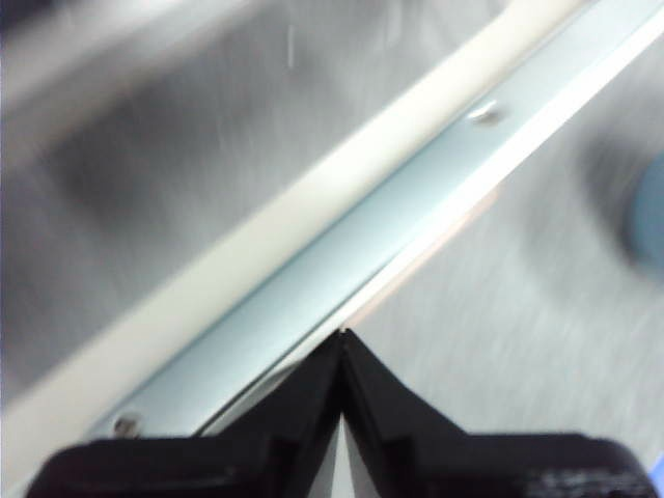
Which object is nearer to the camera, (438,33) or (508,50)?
(508,50)

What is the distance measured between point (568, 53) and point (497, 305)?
0.170 m

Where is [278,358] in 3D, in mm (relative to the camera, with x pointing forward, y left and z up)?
(118, 15, -27)

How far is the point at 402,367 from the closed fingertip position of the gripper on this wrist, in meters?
0.154

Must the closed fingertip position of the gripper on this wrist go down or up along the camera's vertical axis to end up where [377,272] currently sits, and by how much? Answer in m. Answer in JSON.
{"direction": "up", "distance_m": 0.024}

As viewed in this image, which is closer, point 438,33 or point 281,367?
point 281,367

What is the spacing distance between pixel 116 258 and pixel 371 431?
196 millimetres

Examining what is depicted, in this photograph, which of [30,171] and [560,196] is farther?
[560,196]

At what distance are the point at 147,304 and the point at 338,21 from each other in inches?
8.14

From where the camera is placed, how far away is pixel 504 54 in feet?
0.484

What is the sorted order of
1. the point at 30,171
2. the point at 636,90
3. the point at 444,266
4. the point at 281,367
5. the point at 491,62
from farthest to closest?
the point at 636,90
the point at 444,266
the point at 30,171
the point at 491,62
the point at 281,367

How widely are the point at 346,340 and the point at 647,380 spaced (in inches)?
10.95

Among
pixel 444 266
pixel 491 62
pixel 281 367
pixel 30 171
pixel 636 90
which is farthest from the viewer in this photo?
pixel 636 90

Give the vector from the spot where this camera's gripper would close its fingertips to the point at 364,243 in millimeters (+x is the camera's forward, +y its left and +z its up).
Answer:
(5, -6, 31)

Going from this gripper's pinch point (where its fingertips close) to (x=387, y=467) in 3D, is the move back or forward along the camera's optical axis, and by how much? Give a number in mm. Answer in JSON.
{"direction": "back", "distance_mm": 55}

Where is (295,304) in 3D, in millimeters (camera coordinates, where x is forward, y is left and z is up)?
(123, 12, -14)

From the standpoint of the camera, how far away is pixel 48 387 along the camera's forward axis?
0.396 feet

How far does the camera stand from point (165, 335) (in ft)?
0.403

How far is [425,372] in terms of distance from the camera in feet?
0.890

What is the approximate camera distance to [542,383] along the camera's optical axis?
28.8 centimetres

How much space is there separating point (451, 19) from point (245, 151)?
0.148 metres

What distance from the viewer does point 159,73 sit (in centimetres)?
24.2

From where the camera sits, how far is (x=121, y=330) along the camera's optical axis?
12.4 centimetres

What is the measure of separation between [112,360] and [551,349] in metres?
0.255

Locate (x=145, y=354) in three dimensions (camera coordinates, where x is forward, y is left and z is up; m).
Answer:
(0.121, 0.050, -0.027)

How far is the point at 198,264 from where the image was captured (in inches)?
5.15

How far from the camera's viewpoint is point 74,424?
11.6 centimetres
